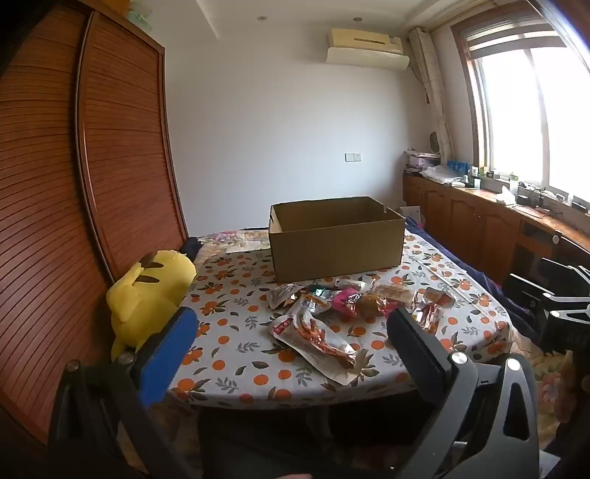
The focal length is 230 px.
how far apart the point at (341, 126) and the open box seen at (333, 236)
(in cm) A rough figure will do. roughly 199cm
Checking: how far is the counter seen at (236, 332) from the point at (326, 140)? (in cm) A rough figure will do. roughly 212cm
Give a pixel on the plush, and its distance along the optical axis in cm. (147, 295), 58cm
